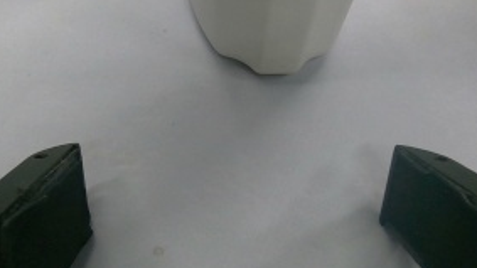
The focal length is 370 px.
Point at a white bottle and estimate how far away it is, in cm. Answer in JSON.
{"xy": [270, 10], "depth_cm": 10.1}
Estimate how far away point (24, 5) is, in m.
0.138
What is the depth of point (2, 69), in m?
0.124
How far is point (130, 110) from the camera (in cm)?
11.8
